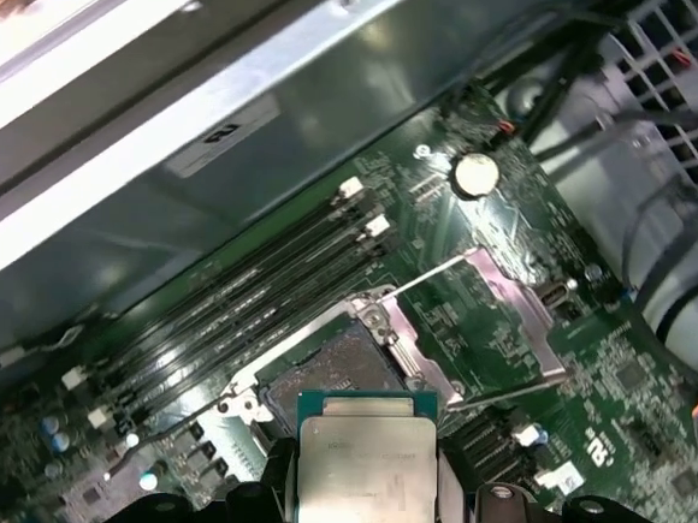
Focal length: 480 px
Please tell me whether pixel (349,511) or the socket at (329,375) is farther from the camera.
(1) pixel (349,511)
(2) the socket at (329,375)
(2) the socket at (329,375)
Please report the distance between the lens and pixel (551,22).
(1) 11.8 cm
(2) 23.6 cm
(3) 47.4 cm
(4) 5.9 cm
(2) 23.6 cm
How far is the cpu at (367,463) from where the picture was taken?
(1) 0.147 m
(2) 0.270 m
(1) 0.147 m
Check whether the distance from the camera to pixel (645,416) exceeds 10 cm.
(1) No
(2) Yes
(2) Yes
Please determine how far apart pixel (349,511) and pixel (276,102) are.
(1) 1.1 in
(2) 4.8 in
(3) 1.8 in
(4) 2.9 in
(2) 4.8 in
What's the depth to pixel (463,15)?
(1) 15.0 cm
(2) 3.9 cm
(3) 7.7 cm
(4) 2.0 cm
(1) 15.0 cm
